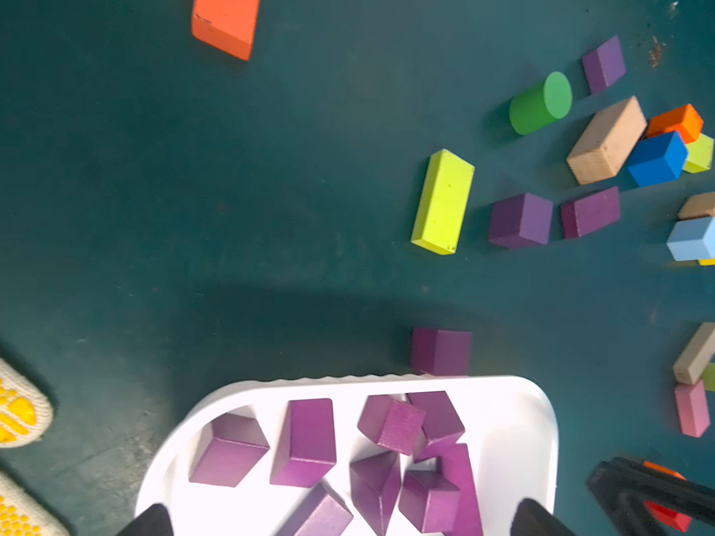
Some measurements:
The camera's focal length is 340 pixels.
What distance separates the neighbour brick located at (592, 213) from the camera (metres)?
0.294 metres.
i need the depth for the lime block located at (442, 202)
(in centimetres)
23.3 centimetres.
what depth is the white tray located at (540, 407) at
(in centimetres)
21.8 centimetres.
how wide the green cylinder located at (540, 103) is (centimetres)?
2.8 centimetres.
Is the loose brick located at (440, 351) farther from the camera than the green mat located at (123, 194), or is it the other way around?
The loose brick.
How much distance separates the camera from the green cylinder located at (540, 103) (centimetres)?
24.4 centimetres.
